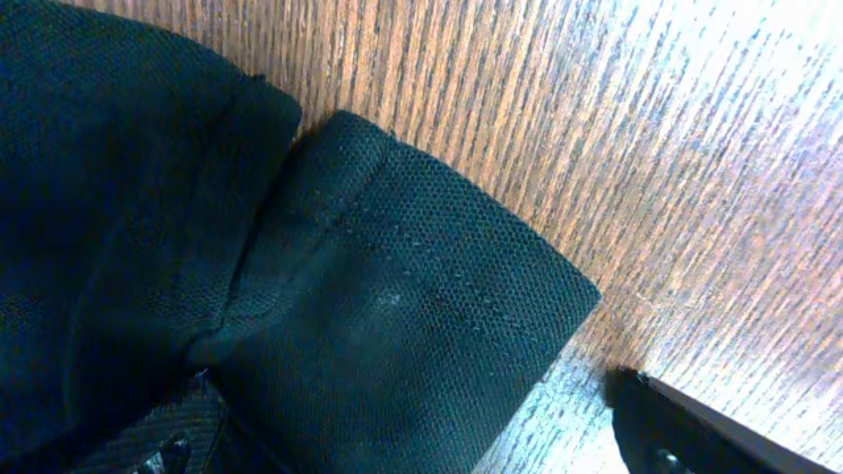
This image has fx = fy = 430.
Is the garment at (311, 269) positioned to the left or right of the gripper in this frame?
Left.
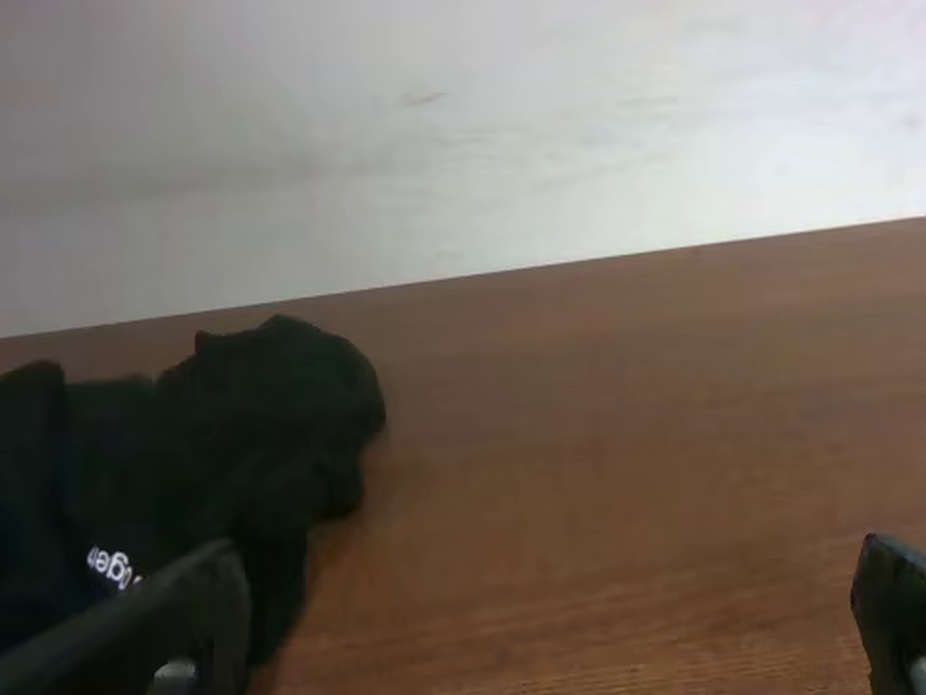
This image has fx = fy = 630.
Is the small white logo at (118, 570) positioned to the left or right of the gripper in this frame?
Left.
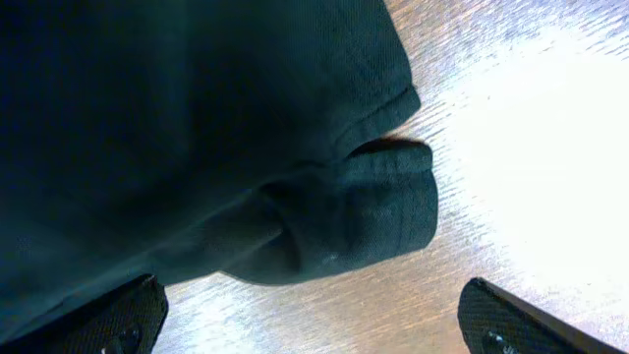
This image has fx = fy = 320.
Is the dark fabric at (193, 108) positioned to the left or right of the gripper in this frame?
Left.
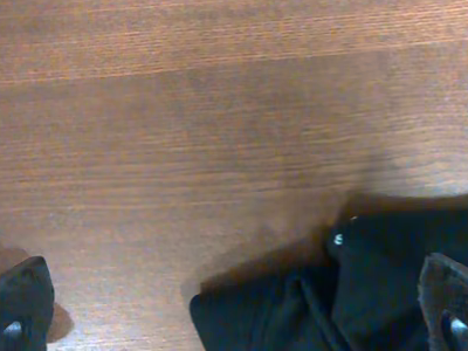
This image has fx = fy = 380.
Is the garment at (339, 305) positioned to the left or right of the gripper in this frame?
Right.
